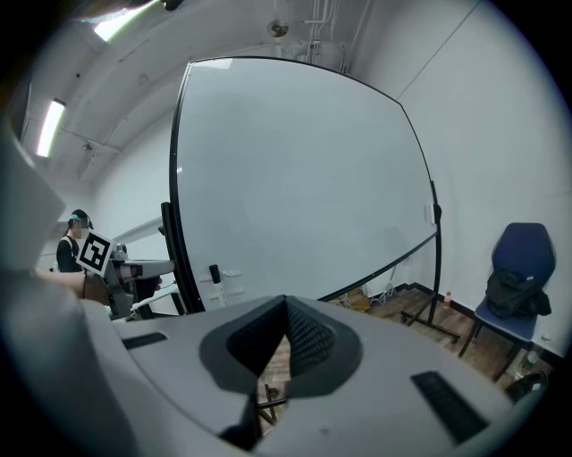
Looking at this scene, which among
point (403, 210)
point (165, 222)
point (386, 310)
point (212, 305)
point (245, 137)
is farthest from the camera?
point (386, 310)

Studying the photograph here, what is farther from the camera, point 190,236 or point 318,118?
point 318,118

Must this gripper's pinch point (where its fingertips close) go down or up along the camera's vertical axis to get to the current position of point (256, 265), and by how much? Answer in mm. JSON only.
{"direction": "down", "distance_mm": 27}

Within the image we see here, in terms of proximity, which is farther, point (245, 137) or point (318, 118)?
point (318, 118)

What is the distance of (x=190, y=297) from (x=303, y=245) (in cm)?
27.9

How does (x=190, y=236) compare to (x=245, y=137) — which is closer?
(x=190, y=236)

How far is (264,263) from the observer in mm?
283

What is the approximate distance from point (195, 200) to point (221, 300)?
0.710 feet

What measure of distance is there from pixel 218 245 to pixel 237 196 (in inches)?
4.24

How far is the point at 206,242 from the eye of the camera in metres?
0.249

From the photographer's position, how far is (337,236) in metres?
0.340

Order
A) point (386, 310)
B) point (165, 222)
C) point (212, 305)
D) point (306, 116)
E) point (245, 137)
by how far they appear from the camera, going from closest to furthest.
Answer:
point (165, 222) < point (212, 305) < point (245, 137) < point (306, 116) < point (386, 310)

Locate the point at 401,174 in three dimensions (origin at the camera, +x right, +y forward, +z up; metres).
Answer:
(0.497, 0.463, 0.236)

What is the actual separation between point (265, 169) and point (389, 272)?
1673mm

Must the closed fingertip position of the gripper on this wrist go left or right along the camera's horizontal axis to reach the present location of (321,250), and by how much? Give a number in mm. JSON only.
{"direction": "right", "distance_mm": 89}

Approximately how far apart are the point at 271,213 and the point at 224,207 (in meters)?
0.099

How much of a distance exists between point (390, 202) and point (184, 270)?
642mm

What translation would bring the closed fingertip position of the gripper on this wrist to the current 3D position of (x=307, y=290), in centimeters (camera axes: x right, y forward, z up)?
(5.3, 20.3, -9.9)

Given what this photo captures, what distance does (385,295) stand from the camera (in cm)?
126.6

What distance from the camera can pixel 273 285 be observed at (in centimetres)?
28.6

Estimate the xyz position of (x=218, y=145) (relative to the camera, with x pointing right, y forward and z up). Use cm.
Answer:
(-15.9, 25.9, 19.1)

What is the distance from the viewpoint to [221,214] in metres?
0.260

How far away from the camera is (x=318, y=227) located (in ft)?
1.065

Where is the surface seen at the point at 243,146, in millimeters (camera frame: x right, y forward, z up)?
(-103, 277, 189)

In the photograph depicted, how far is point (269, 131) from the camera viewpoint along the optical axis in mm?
296

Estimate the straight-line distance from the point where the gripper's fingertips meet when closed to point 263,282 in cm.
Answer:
19.2

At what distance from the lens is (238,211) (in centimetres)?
27.0
